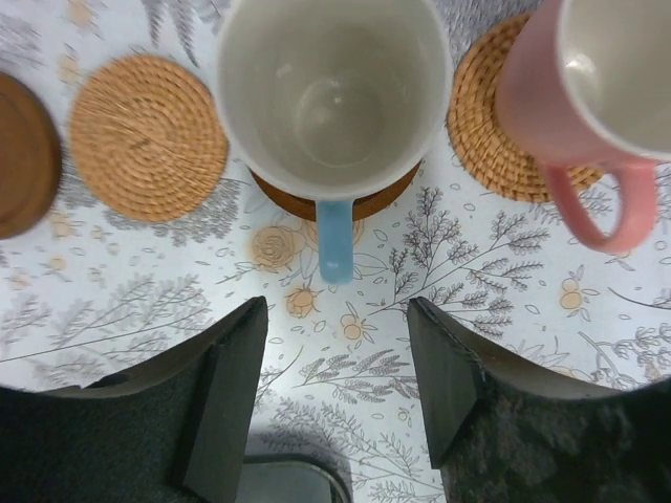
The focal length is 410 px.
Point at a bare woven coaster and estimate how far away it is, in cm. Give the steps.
Location: (147, 136)
Opposite edges: (118, 59), (173, 218)
Size in pixels = √((173 − 118)² + (218 − 59)²) = 168 px
Actual size ≈ 10.0 cm
Distance = focal length × actual size / size in pixels = 410 × 10.0 / 168 = 24.4 cm
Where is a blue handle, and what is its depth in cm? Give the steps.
Location: (336, 243)
Opposite edges: (319, 243), (352, 243)
Size in pixels = 352 − 319 = 33 px
Actual size ≈ 1.3 cm
Distance = focal length × actual size / size in pixels = 410 × 1.3 / 33 = 16.2 cm
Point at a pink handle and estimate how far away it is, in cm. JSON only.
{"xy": [633, 211], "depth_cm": 15.3}
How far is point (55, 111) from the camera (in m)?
0.254
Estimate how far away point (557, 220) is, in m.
0.248
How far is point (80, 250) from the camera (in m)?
0.268
